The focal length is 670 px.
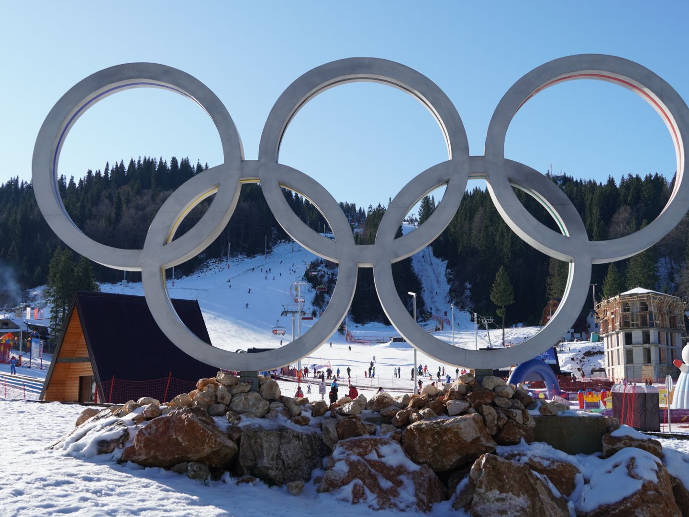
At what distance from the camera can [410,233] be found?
1309cm

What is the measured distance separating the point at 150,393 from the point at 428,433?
49.8 ft

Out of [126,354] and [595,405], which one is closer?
[126,354]

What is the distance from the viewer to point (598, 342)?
75.4 meters

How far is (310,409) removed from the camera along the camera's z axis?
1287 cm

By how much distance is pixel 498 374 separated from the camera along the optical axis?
48198mm

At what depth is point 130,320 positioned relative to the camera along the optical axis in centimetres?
2456

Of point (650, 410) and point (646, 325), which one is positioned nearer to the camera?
point (650, 410)

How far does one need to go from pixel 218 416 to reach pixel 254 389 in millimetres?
1002

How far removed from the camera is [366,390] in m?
40.6

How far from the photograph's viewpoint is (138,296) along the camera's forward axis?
25517 mm

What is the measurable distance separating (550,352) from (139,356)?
38.9 metres

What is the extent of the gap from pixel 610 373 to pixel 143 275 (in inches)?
2165

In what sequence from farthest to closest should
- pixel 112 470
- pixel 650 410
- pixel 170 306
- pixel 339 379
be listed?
pixel 339 379 > pixel 650 410 > pixel 170 306 > pixel 112 470

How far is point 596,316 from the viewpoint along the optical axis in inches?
2619

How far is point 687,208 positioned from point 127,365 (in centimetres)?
1829

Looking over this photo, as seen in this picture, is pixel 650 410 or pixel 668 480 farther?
pixel 650 410

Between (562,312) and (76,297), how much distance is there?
16498 mm

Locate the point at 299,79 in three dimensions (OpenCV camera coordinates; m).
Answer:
(-0.91, -3.63, 13.54)

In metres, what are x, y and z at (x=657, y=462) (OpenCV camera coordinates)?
(5.01, 3.26, 10.58)

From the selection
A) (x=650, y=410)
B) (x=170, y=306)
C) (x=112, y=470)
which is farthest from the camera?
(x=650, y=410)

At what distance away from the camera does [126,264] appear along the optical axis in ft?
44.2

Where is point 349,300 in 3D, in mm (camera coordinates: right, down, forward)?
(101, 829, 13087)
